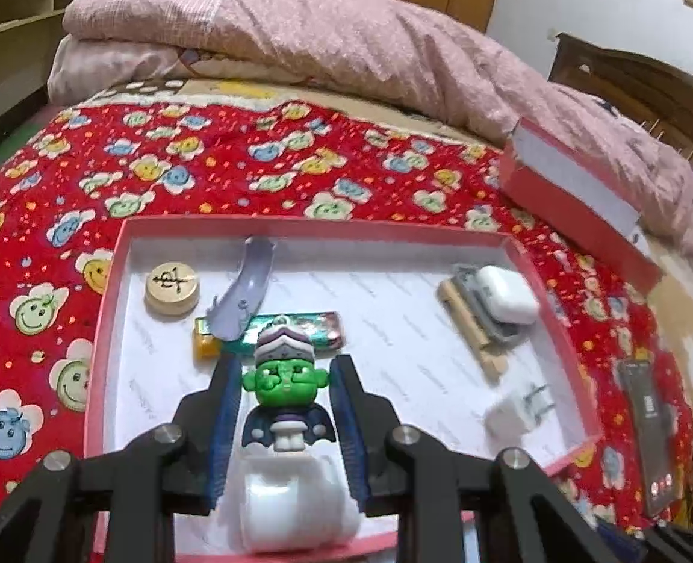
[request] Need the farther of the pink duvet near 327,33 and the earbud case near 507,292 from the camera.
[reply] the pink duvet
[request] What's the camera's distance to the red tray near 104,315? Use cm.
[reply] 14.1 cm
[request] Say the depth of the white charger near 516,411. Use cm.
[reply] 18.2 cm
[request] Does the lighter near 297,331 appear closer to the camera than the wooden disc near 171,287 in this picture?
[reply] yes
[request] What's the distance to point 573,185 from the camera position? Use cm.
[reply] 48.6 cm
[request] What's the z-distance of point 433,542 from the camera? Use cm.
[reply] 5.1 cm
